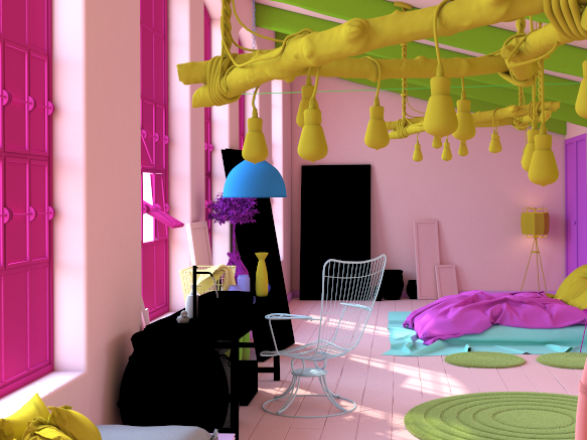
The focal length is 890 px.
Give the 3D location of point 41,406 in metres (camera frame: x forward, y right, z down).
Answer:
(4.27, -1.18, 0.87)

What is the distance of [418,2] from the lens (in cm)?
869

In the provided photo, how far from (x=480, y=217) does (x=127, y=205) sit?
9.55 metres

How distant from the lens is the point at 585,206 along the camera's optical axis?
41.9 ft

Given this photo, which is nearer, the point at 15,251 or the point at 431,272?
the point at 15,251

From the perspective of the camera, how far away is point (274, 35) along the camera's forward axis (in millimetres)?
12887

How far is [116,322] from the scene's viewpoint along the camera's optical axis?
18.8ft

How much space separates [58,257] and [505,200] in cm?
1046

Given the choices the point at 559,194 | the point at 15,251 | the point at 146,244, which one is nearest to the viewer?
the point at 15,251

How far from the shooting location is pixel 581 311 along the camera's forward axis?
33.3ft

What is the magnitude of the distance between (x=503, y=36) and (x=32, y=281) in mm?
5689

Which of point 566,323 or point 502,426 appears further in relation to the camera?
point 566,323

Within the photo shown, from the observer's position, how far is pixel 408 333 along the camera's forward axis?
10.9m

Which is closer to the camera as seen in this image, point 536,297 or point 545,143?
point 545,143

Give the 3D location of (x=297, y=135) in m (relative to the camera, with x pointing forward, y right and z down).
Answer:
(14.85, 0.07, -1.41)

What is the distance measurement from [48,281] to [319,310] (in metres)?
8.28

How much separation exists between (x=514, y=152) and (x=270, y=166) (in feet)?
27.1

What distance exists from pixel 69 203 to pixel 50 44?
3.02 ft

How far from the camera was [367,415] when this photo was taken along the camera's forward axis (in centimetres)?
695

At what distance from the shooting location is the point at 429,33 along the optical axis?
8.57 ft

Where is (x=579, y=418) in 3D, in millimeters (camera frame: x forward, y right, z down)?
(2509, 808, 560)

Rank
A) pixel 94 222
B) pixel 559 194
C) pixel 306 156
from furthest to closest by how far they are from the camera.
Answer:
pixel 559 194 > pixel 94 222 > pixel 306 156

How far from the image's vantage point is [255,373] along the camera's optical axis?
770 cm
